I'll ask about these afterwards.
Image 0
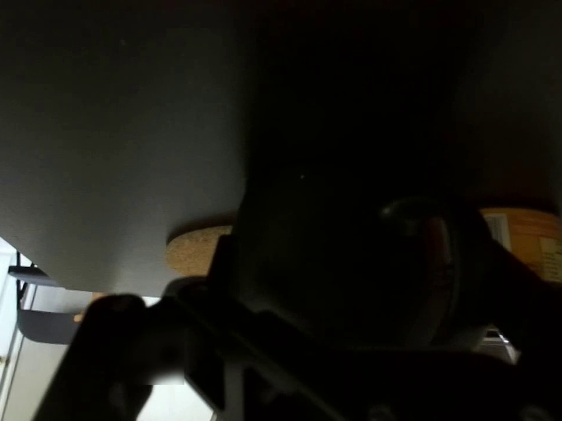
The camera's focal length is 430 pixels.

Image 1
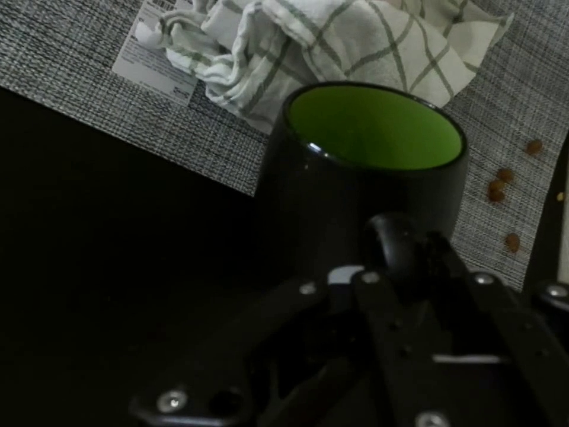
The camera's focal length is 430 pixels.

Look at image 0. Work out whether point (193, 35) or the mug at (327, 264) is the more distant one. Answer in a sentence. Of point (193, 35) and the mug at (327, 264), the one with the larger depth is the mug at (327, 264).
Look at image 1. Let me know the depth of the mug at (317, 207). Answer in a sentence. The distance between the lens and the mug at (317, 207) is 6.8 inches.
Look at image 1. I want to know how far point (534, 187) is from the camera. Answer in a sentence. In camera coordinates, point (534, 187) has a depth of 15.3 inches.
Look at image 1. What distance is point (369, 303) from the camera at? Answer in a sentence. The depth of point (369, 303) is 4.2 inches.
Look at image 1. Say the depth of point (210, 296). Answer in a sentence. Looking through the camera, point (210, 296) is about 10.9 inches away.
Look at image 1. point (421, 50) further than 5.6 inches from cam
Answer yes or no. Yes.
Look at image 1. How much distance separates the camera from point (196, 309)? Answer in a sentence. The picture puts point (196, 309) at a depth of 10.8 inches.
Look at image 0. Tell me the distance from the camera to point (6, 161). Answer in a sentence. The depth at point (6, 161) is 7.8 inches.
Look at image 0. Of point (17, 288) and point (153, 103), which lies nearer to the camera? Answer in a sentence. Point (17, 288) and point (153, 103) differ in depth, and the closer of them is point (153, 103).
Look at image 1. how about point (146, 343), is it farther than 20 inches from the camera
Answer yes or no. No.
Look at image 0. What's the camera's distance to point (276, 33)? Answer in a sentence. Point (276, 33) has a depth from the camera of 4.5 inches.
